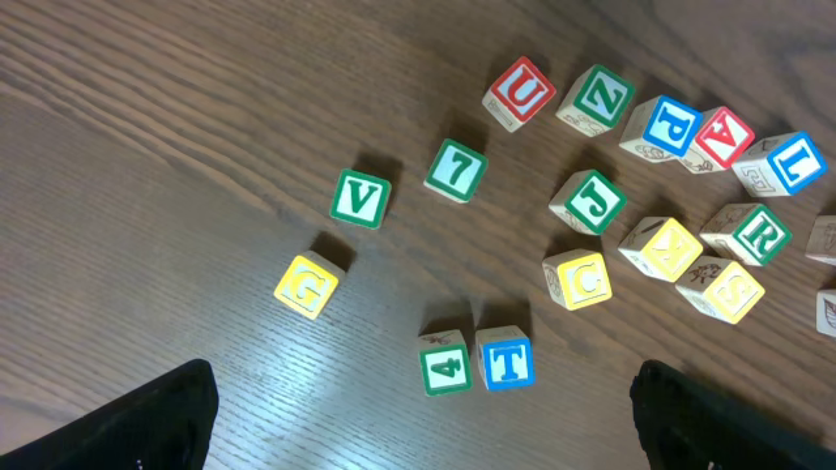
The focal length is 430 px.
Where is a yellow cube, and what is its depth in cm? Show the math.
Pixel: (576, 268)
Edges: (549, 286), (607, 271)
Size in the image = √((607 − 549)² + (286 − 271)²) = 60 px
Physical size ≈ 3.7 cm
Depth = focal length × physical size / size in the image = 430 × 3.7 / 60 = 26.5 cm
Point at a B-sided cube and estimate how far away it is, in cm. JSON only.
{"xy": [721, 289], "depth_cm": 26.5}
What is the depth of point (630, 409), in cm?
30.0
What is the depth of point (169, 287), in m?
0.29
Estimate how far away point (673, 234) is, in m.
0.26
